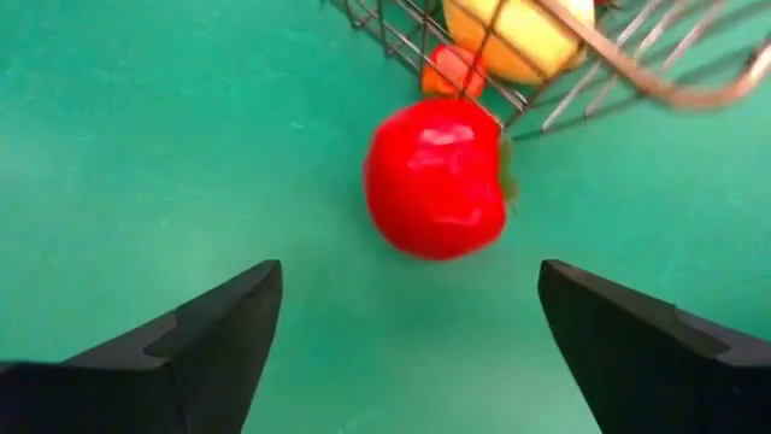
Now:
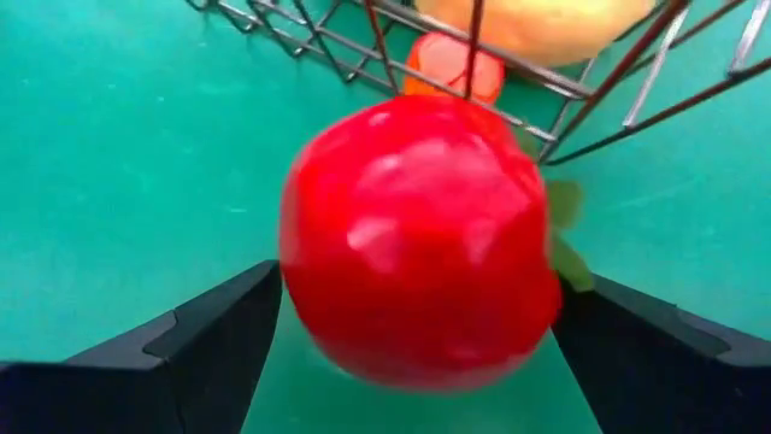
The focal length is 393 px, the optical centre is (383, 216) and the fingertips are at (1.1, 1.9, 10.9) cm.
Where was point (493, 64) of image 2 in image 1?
[481, 75]
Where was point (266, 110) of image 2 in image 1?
[327, 60]
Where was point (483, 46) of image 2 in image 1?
[477, 70]
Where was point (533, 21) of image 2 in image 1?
[509, 55]
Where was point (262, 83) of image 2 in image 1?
[326, 40]
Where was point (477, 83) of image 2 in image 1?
[470, 85]
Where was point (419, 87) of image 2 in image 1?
[435, 75]
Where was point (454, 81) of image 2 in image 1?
[457, 79]
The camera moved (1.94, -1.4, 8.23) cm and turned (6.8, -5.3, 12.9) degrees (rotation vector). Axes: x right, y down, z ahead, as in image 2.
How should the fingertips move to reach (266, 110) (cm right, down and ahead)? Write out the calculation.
Same point in image 1: (327, 60)
Lens distortion: small
With the camera's turn undone = (327, 60) rotated by (-6.8, 5.3, -12.9) degrees = (338, 124)
Parallax in x = 338 - 266 = 72 px
Pixels from centre = 338 - 383 = -45 px
Depth = (focal length * move right - pixels from centre * move ahead) / parallax = (393 * 1.94 - (-45) * 8.23) / 72 = (762.42 - (-370.35)) / 72 = 1132.77 / 72 = 15.7 cm
Right of the camera = (x - centre x) * depth / focal length = (266 - 383) * 15.7 / 393 = -4.7 cm
Down from the camera = (y - centre y) * depth / focal length = (110 - 216) * 15.7 / 393 = -4.2 cm
From the fingertips = (right, down, depth) - fingertips = (-4.7, -4.2, 15.7) - (1.1, 1.9, 10.9) = (-5.8, -6.1, 4.8) cm
Between the fingers? no
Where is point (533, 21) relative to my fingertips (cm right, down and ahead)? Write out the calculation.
Same point in image 1: (509, 55)
Lens distortion: small
With the camera's turn undone = (509, 55) rotated by (-6.8, 5.3, -12.9) degrees = (509, 76)
Parallax in y = 76 - 21 = 55 px
Pixels from centre = 76 - 216 = -140 px
Depth = (focal length * move down - pixels from centre * move ahead) / parallax = (393 * (-1.4) - (-140) * 8.23) / 55 = (-550.2 - (-1152.2)) / 55 = 602 / 55 = 10.9 cm
Right of the camera = (x - centre x) * depth / focal length = (533 - 383) * 10.9 / 393 = 4.2 cm
Down from the camera = (y - centre y) * depth / focal length = (21 - 216) * 10.9 / 393 = -5.4 cm
From the fingertips = (right, down, depth) - fingertips = (4.2, -5.4, 10.9) - (1.1, 1.9, 10.9) = (3.1, -7.3, 0.0) cm
Between the fingers? no
